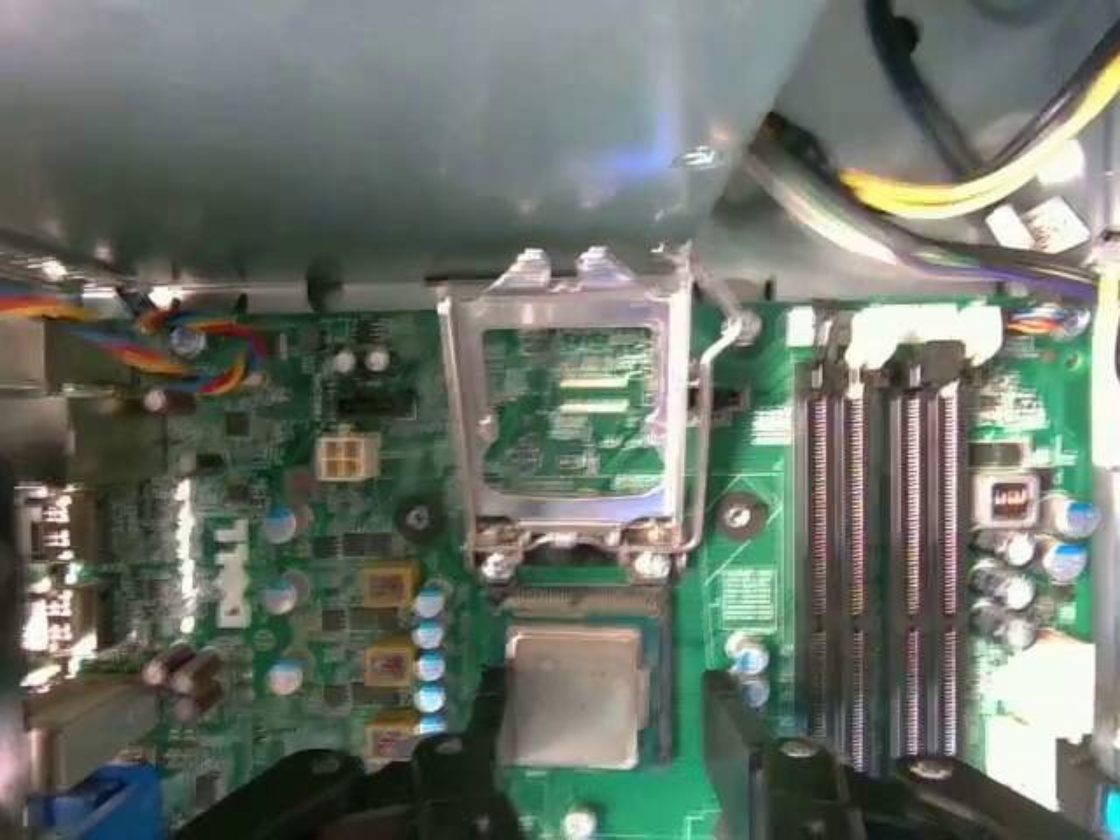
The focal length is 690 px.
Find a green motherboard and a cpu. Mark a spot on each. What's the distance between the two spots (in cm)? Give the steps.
Green motherboard: at (300, 440), depth ≈ 16.5 cm
Cpu: at (576, 699), depth ≈ 15.7 cm
Difference across the image ≈ 8.8 cm
Depth difference = 16.5 − 15.7 = 0.8 cm
Distance = √(difference across the image² + depth difference²) = √(8.8² + 0.8²) = 8.8 cm
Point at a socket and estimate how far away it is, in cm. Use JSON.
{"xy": [665, 702], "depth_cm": 16.1}
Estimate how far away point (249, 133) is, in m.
0.081
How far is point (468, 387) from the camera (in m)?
0.145
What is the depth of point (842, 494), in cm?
15.5
